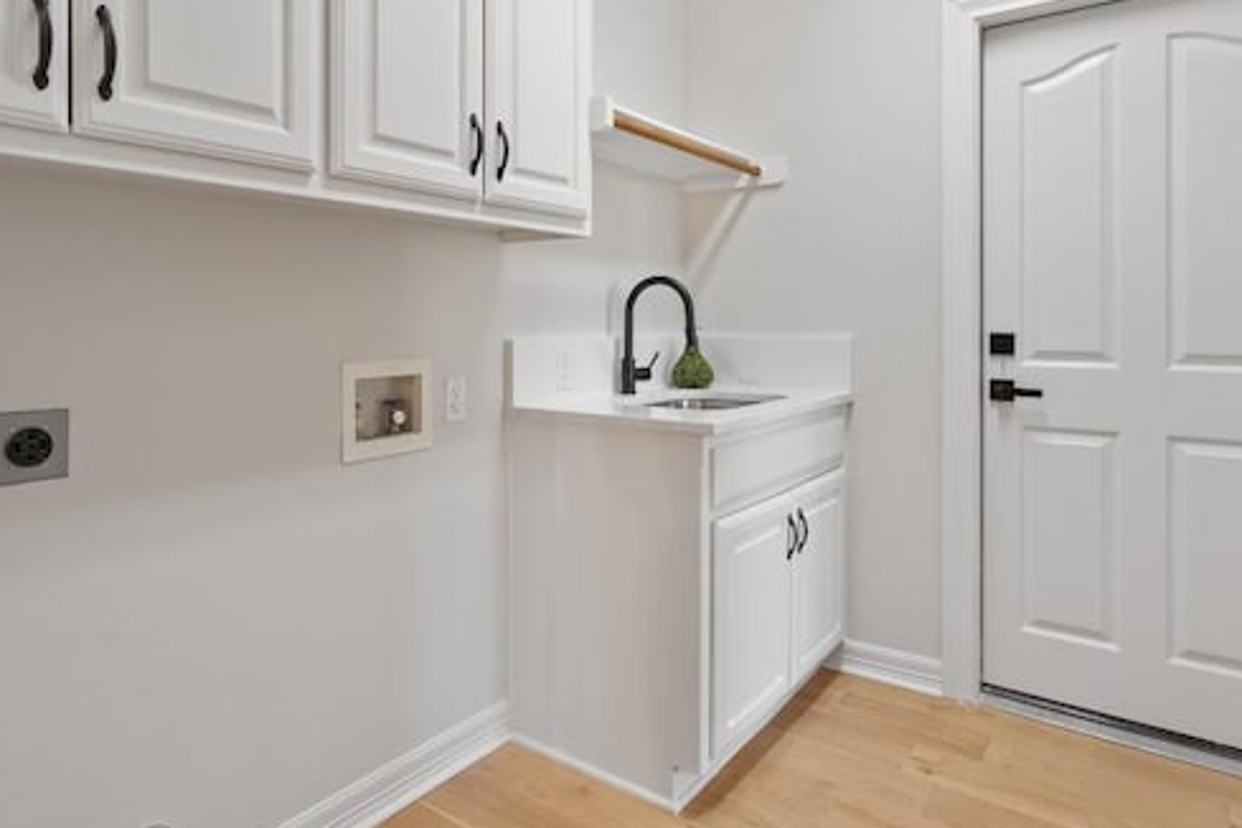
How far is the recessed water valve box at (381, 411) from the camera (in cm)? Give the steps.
Opposite edges: (386, 360), (386, 457)
True size ≈ 22.6 cm
Apparent size = 457 - 360 = 97 px
Focal length ≈ 770 px
Distance = focal length * true size / apparent size = 770 * 22.6 / 97 = 179.4 cm
